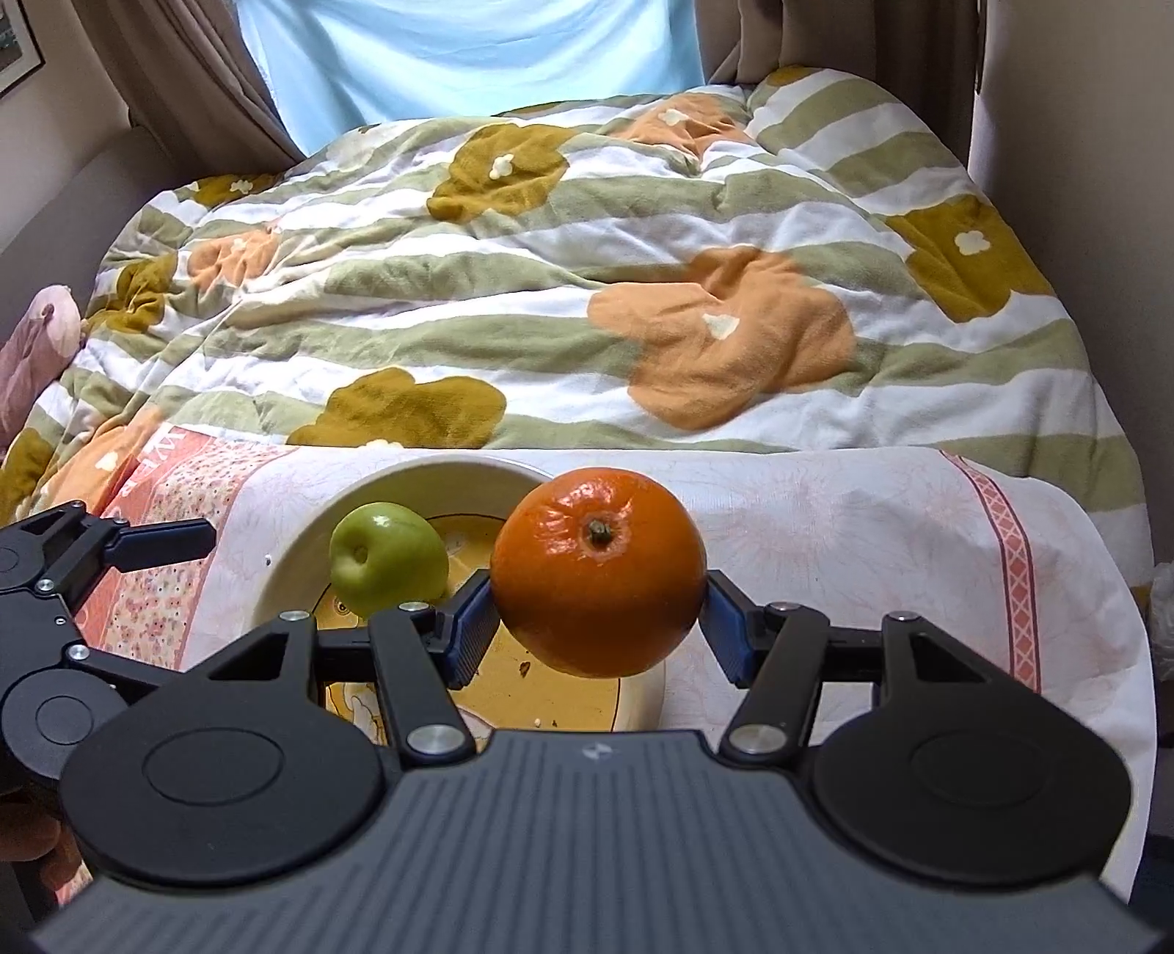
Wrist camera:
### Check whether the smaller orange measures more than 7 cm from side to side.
no

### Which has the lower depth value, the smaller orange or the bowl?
the smaller orange

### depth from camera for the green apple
20.5 cm

